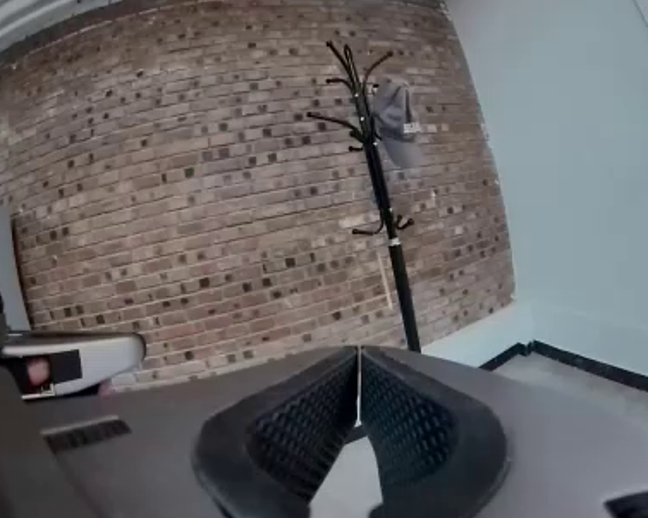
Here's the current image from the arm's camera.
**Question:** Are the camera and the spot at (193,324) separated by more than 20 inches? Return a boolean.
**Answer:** true

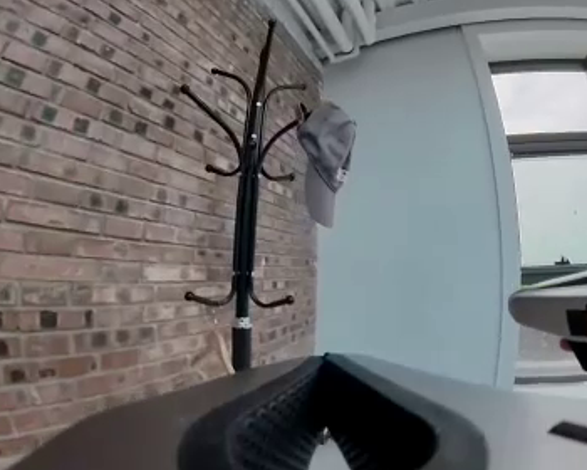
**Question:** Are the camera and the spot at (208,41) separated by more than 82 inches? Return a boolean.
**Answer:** false

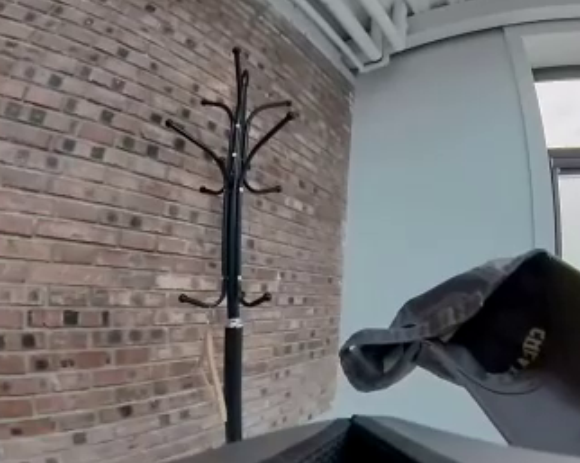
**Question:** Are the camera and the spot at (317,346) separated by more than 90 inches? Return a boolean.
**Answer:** false

